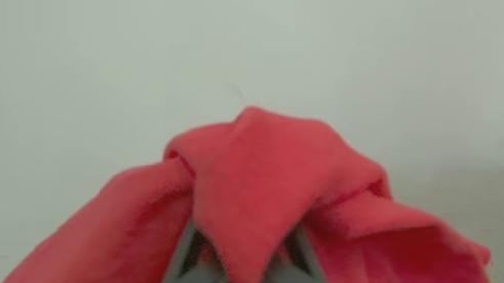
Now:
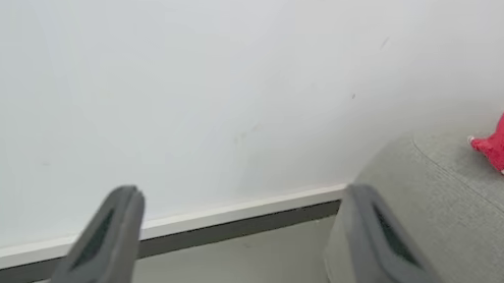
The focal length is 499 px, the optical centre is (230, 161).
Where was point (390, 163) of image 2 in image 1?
hidden
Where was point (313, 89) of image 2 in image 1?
hidden
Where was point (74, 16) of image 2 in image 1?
[26, 131]
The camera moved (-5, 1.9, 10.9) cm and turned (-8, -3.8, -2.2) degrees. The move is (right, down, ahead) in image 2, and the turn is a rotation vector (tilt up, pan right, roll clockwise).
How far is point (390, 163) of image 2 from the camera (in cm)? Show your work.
In image 1: hidden, so can't triangulate
Depth by eye ≈ 57.4 cm
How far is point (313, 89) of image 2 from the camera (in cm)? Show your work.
In image 1: hidden, so can't triangulate
Depth by eye ≈ 76.2 cm
